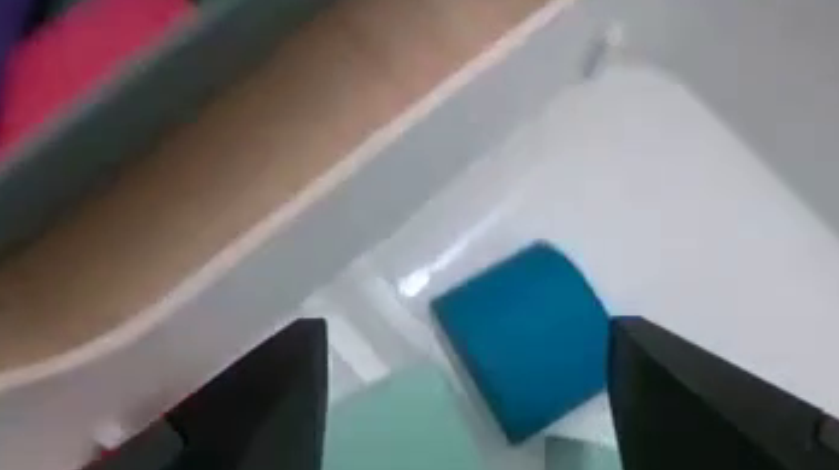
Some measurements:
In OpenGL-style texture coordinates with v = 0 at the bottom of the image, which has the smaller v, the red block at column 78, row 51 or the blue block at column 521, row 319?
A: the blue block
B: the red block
A

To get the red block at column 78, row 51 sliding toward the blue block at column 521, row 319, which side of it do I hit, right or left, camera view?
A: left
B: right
A

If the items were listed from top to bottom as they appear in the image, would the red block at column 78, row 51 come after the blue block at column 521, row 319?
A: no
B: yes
A

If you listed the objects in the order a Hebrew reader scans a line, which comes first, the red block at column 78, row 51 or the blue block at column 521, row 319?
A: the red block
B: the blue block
B

